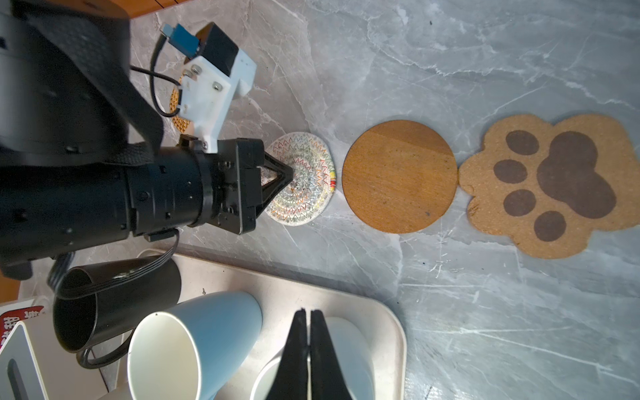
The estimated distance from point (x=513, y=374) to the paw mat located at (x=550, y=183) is 0.154 m.
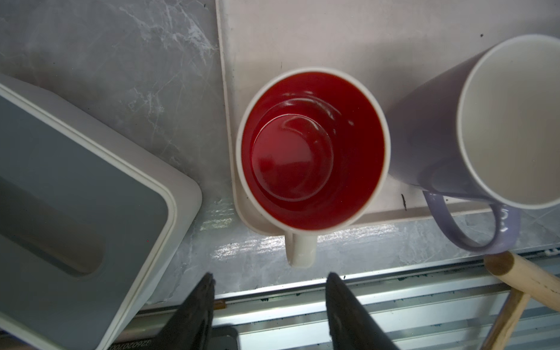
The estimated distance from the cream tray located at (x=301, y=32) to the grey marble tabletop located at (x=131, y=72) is 0.160 m.
